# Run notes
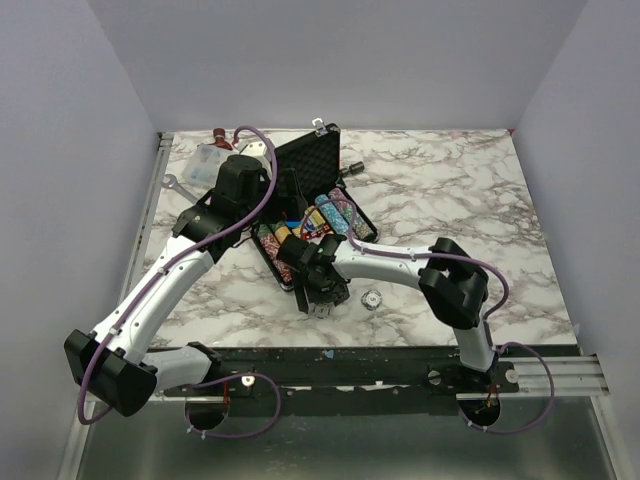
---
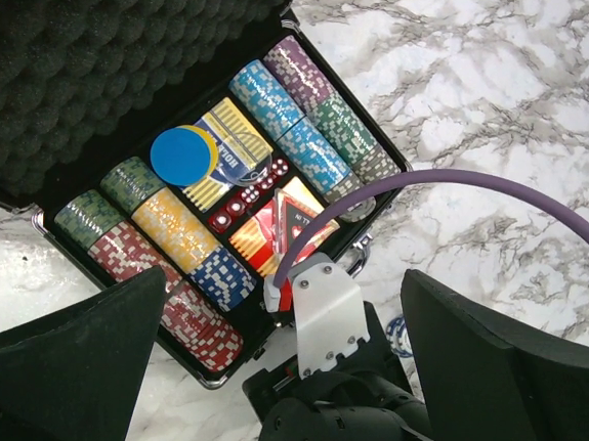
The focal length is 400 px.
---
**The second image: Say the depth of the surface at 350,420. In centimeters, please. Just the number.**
18.0

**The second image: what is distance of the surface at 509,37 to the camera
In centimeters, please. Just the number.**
54.3

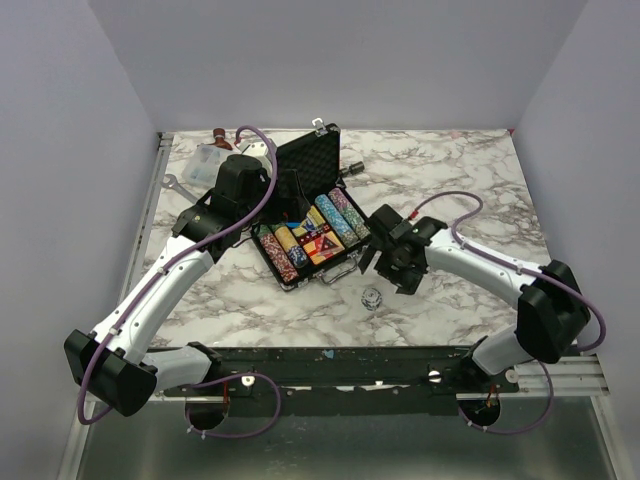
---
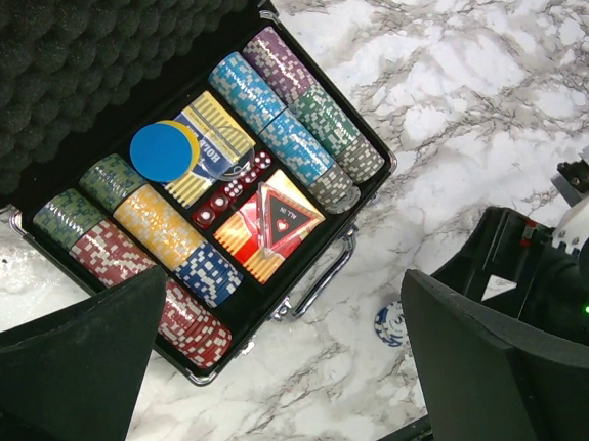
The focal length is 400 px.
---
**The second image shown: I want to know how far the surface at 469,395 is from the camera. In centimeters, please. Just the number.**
9.0

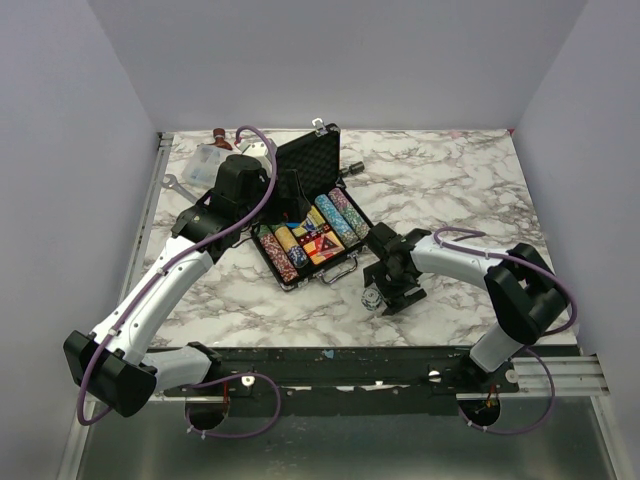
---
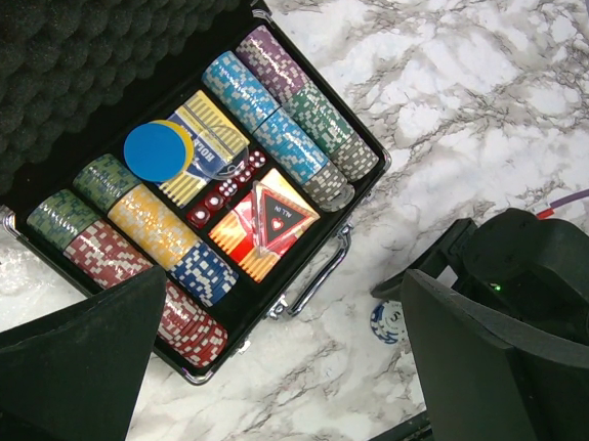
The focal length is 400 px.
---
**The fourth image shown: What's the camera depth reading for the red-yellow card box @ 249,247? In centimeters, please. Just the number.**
36.9

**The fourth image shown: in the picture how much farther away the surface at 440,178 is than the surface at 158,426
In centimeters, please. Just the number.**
13.7

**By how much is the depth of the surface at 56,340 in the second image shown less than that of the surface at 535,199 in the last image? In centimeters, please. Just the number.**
46.8

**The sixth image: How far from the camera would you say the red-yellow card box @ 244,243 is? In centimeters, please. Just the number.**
37.0

